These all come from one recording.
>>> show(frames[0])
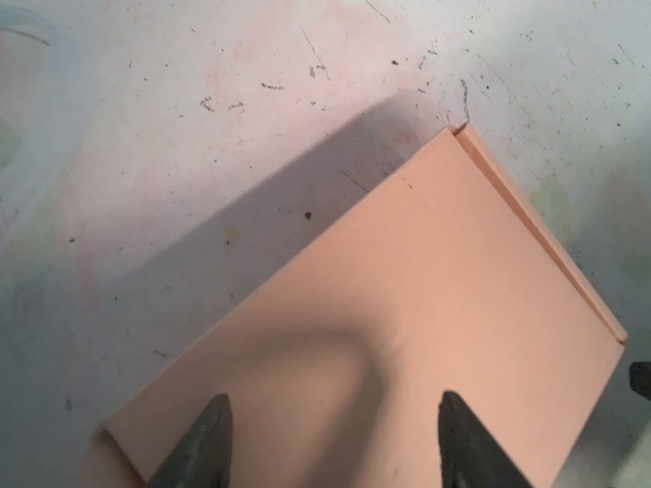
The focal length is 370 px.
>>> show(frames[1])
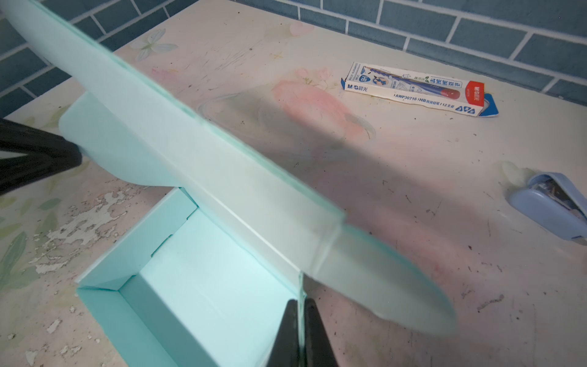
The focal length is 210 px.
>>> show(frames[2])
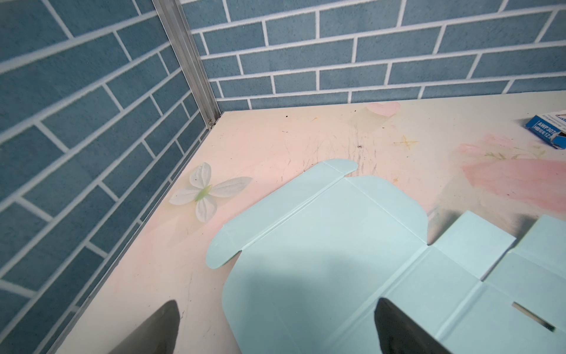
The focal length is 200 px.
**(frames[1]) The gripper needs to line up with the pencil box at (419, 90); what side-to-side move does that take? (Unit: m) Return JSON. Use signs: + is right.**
{"right_m": 0.173}

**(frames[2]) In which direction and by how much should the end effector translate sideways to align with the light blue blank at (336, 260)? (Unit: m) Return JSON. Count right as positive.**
{"right_m": 0.061}

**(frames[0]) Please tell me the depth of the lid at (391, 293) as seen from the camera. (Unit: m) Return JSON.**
{"estimate_m": 0.122}

